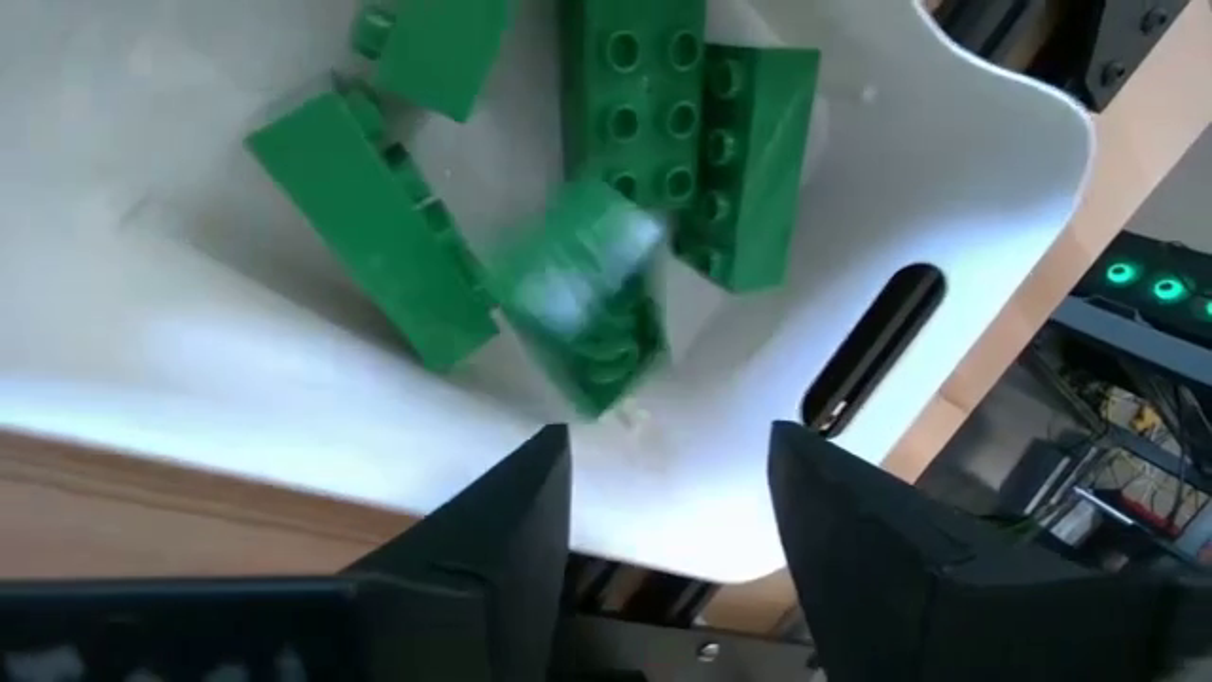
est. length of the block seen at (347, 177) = 6.3 centimeters
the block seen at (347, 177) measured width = 2.4 centimeters
